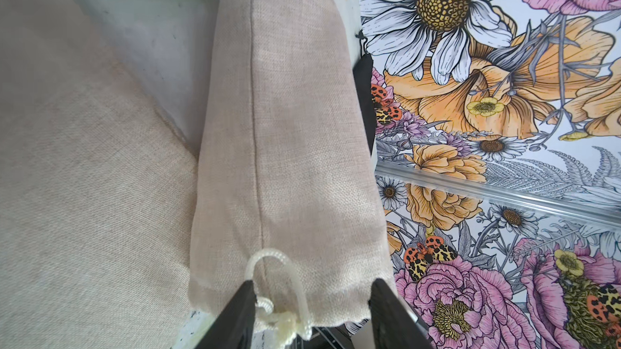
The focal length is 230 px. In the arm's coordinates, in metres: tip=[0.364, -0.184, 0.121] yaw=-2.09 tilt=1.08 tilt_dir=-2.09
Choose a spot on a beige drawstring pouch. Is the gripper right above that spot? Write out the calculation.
Beige drawstring pouch: at (287, 188)
Where the gripper would land: (244, 257)
Offset right in the image ≈ 0.028 m
Offset up in the image ≈ 0.023 m
Image right, in the arm's axes = (cos(yaw), sin(yaw)) = (cos(-2.09), sin(-2.09)) = (-0.496, -0.868)
Image up, in the arm's axes = (-sin(yaw), cos(yaw)) = (0.868, -0.496)
Move = offset right × image right + offset up × image up = 0.028 × (-0.496, -0.868) + 0.023 × (0.868, -0.496) = (0.006, -0.036) m
Goal = tip + move = (0.364, -0.184) + (0.006, -0.036) = (0.370, -0.220) m
Distance to move = √(0.006² + (-0.036)²) = 0.036 m
Lined up (within 0.02 m)? 0.036 ≥ 0.02, so no
